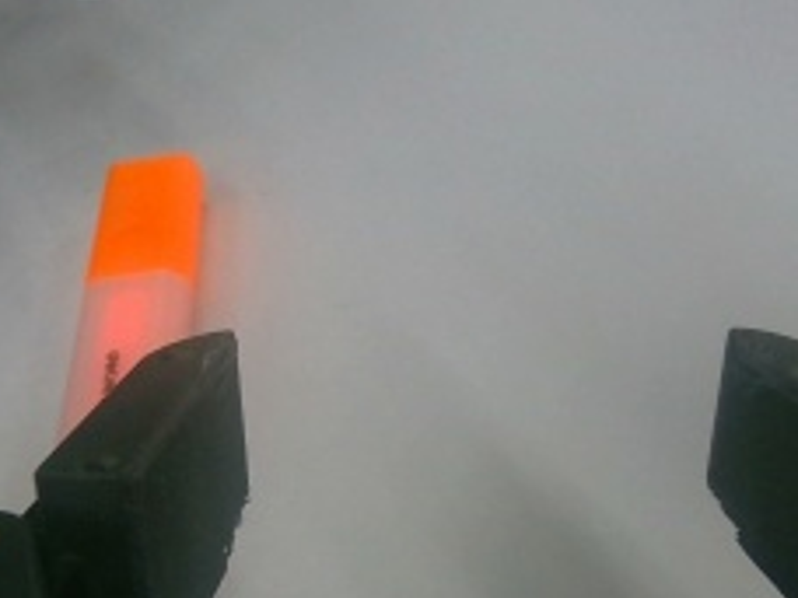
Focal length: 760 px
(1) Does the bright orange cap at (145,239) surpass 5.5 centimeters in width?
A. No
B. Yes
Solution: A
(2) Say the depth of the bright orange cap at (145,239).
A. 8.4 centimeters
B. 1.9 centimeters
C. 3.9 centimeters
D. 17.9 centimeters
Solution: D
